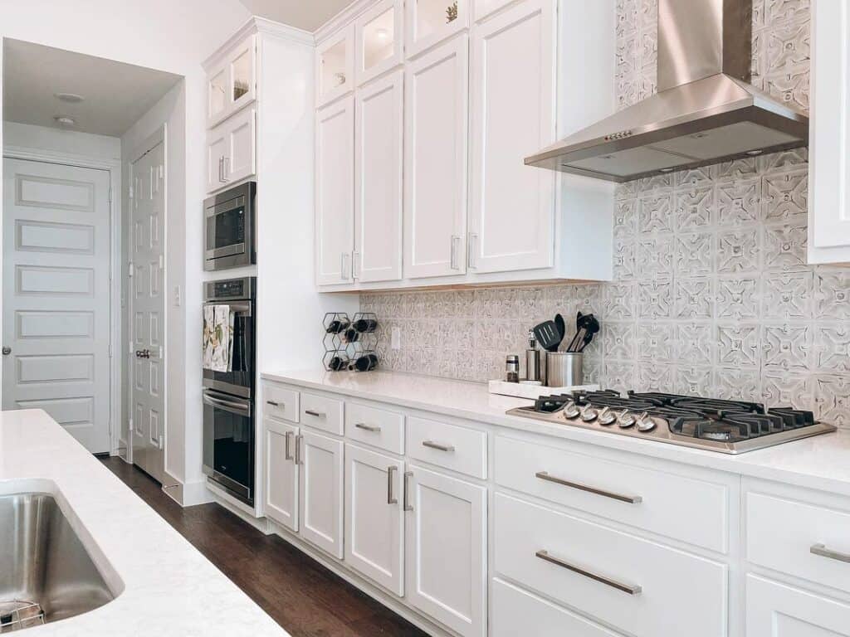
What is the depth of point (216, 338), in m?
3.71
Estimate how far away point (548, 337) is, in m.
2.49
